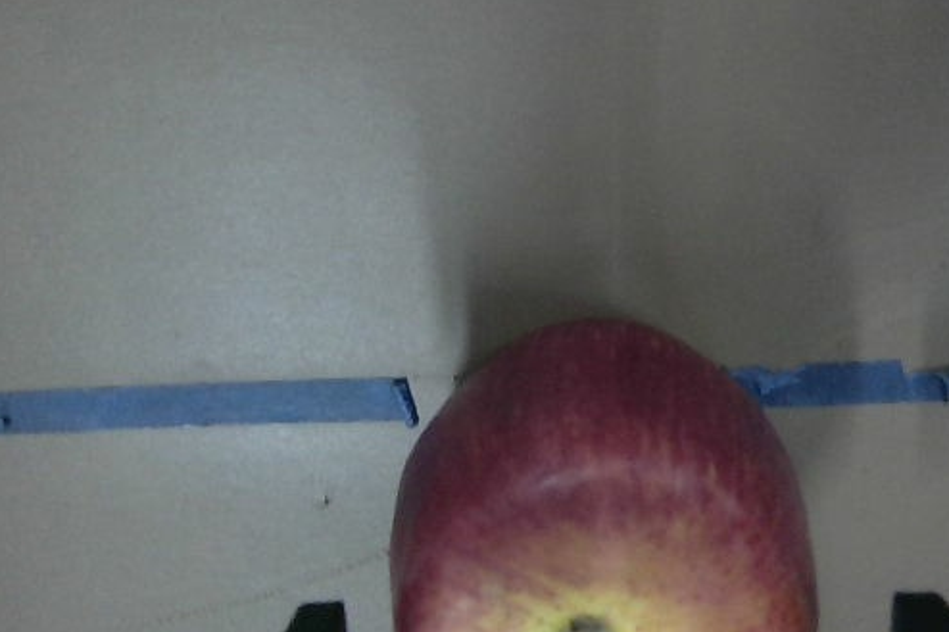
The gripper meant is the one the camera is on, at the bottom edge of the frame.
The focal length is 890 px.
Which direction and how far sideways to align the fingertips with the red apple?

The TCP must translate sideways to align with the red apple, by 0.003 m left.

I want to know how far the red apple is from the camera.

The estimated depth of the red apple from the camera is 0.129 m.

